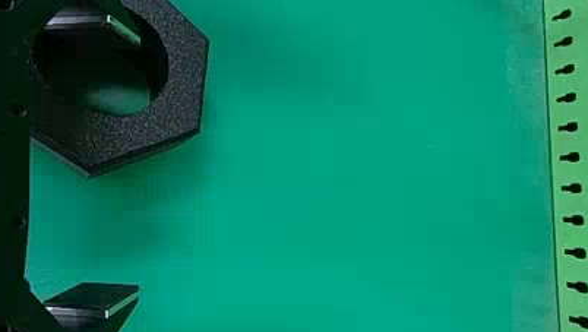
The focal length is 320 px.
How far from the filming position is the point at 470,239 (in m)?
0.417

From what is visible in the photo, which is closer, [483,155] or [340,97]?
[340,97]

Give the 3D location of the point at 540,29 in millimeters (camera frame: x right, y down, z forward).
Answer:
(437, -242, 554)

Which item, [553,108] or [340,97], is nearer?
[340,97]

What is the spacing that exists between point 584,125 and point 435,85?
291 mm

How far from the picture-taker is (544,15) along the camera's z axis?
565mm

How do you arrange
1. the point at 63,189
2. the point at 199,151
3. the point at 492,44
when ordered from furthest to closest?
the point at 492,44, the point at 199,151, the point at 63,189

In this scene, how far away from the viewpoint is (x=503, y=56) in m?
0.487

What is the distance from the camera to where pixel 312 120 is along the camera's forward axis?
335 millimetres

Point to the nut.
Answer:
[183,73]

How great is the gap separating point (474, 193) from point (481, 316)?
0.162m

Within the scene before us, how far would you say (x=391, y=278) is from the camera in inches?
14.05

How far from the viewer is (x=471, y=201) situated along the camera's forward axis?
1.395ft

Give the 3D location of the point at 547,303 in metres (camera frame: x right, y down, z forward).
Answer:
(0.391, 0.212, 0.481)

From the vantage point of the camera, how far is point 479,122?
17.54 inches

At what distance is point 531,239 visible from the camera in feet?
1.569

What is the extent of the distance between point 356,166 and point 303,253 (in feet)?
0.367

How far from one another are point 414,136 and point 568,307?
0.387 meters
